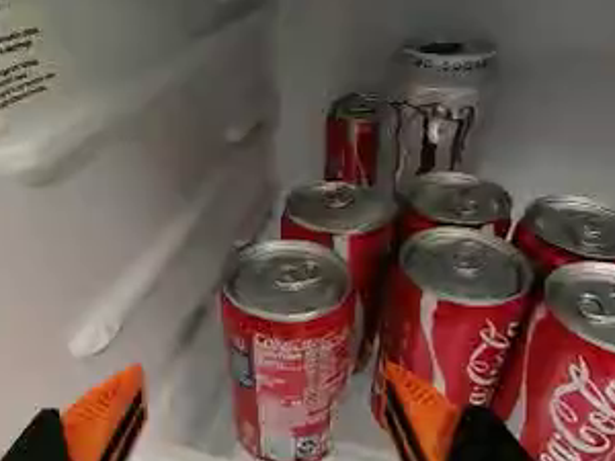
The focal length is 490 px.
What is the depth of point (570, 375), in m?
0.181
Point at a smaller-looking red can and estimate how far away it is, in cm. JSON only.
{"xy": [460, 283], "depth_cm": 19.5}
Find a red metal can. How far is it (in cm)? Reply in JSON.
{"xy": [611, 339], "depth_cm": 17.1}
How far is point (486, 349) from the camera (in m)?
0.201
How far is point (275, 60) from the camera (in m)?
0.361
